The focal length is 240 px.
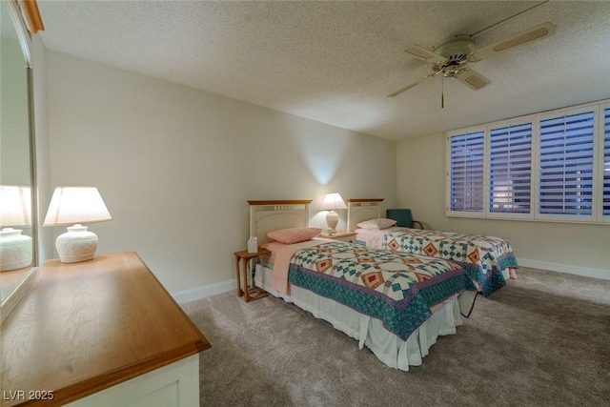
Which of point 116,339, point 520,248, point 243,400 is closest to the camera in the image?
point 116,339

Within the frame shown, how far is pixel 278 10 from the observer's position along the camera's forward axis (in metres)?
1.66

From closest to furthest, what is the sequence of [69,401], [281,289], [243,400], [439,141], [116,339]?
[69,401]
[116,339]
[243,400]
[281,289]
[439,141]

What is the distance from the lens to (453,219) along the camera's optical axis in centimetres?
480

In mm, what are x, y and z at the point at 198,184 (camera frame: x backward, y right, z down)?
(-2844, -1262, -226)

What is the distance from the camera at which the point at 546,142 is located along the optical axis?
3.73 m

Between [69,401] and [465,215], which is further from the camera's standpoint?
[465,215]

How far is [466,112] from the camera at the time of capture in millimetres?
3729

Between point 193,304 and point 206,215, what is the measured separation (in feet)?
3.31

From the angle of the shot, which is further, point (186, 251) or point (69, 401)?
point (186, 251)

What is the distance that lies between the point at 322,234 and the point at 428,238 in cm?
156

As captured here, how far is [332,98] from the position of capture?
3.12m

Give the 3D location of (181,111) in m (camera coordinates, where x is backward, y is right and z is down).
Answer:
(-2.72, -1.40, -1.04)

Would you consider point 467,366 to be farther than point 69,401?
Yes

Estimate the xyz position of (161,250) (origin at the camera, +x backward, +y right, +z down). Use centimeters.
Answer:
(-259, -155, 50)

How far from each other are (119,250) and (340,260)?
2.16 metres

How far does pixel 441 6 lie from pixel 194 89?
2518mm

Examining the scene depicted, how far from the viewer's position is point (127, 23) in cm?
177

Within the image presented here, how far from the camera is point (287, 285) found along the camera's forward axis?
260 cm

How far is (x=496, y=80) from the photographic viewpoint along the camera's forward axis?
2.68 m

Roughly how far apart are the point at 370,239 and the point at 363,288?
245cm

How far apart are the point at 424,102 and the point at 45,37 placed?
3936 mm

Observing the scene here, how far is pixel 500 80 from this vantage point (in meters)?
2.68
